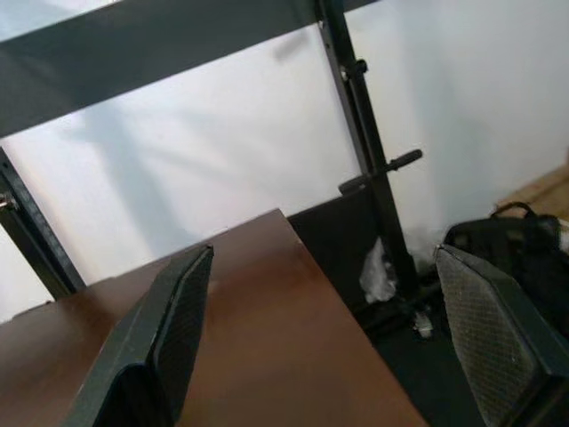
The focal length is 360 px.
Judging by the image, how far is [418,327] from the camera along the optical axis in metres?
1.012

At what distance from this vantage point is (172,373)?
0.076 m

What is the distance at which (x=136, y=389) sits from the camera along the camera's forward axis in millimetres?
66

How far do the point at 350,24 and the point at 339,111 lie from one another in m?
0.215

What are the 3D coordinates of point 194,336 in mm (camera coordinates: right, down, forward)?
(-23, 32, 91)

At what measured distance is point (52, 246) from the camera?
32.92 inches

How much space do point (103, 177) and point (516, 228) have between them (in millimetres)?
1005

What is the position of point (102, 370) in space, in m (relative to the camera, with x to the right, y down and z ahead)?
(-0.033, 0.030, 0.066)

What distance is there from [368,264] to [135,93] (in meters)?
0.772

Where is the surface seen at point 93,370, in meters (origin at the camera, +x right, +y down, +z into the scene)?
(-0.035, 0.030, 0.066)

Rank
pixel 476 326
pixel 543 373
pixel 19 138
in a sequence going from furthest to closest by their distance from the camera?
pixel 19 138, pixel 476 326, pixel 543 373

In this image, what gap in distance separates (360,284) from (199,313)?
1.039m

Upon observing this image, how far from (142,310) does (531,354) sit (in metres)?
0.078

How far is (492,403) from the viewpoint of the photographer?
81 mm

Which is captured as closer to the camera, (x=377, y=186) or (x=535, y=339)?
(x=535, y=339)

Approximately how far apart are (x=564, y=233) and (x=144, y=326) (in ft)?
3.515

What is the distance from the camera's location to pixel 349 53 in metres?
0.816

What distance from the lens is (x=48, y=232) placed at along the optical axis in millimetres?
836

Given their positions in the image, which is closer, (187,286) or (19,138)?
(187,286)

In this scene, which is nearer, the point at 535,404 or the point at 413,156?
the point at 535,404

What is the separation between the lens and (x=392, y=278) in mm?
1059

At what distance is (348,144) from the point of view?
96.1 cm

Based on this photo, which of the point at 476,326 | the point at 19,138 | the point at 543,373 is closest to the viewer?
the point at 543,373
